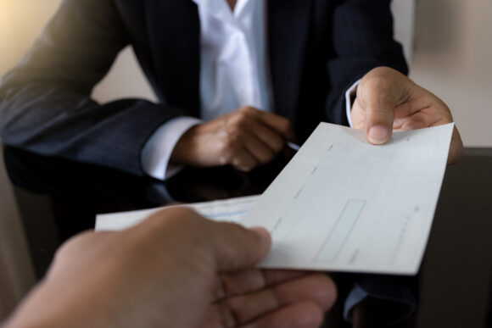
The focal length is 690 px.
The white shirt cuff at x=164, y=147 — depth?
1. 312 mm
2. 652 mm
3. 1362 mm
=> 2
